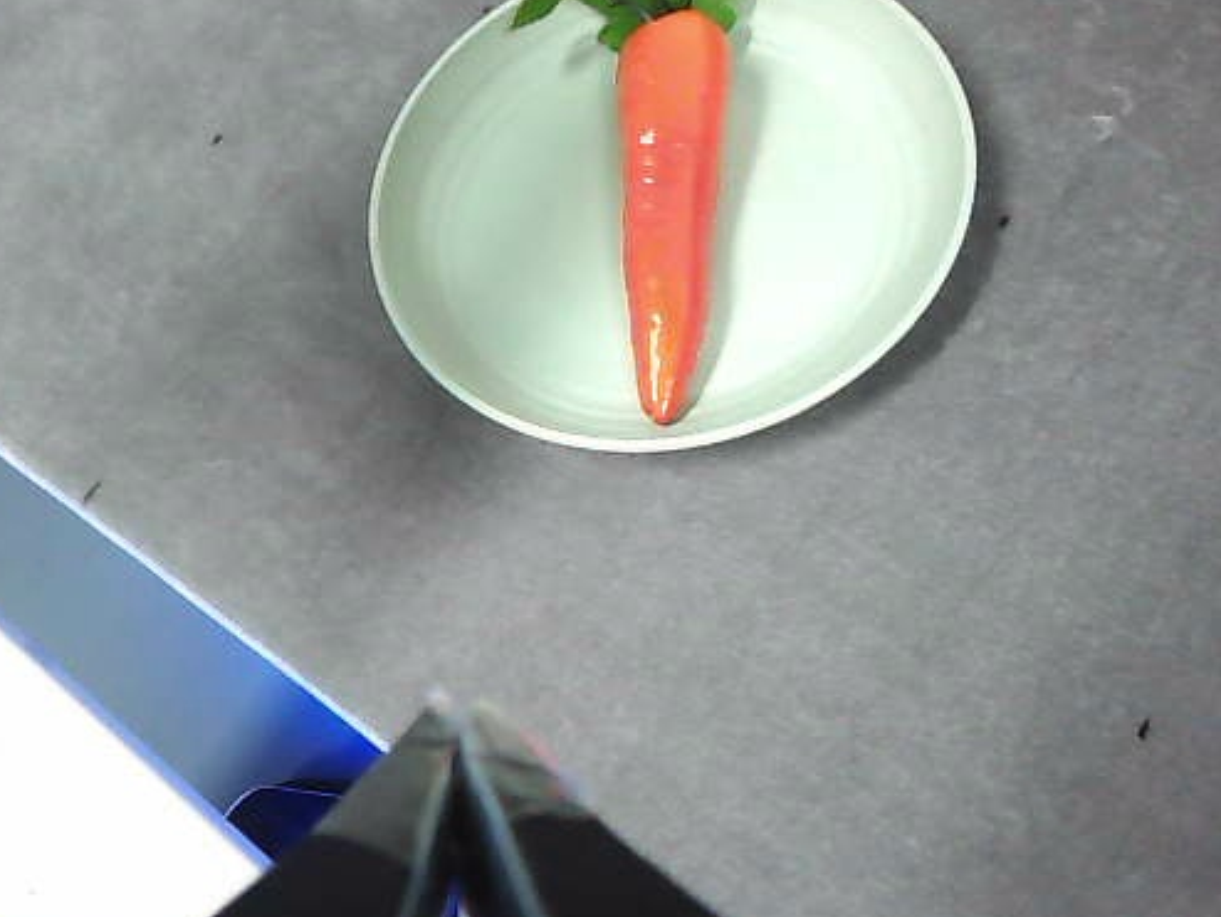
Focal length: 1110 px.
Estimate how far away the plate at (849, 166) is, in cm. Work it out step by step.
Real span ≈ 19.6 cm
Edge pixels: (373, 269), (974, 147)
Span in pixels = √((974 - 373)² + (269 - 147)²) = 613 px
Distance from the camera = focal length × real span / span in pixels = 1110 × 19.6 / 613 = 35.5 cm
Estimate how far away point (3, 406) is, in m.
0.437
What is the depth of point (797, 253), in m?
0.375
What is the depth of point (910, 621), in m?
0.327
